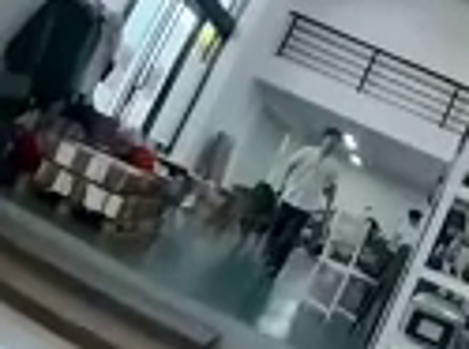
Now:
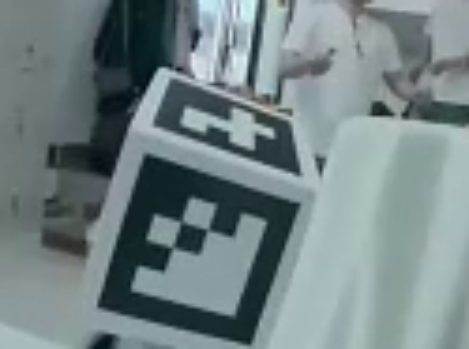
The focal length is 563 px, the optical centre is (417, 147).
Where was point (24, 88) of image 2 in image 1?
out of view
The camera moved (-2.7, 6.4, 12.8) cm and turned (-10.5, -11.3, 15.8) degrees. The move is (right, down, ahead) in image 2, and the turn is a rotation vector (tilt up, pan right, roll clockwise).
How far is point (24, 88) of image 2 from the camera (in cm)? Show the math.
Match in image 1: out of view, so can't triangulate
Estimated depth ≈ 266.1 cm
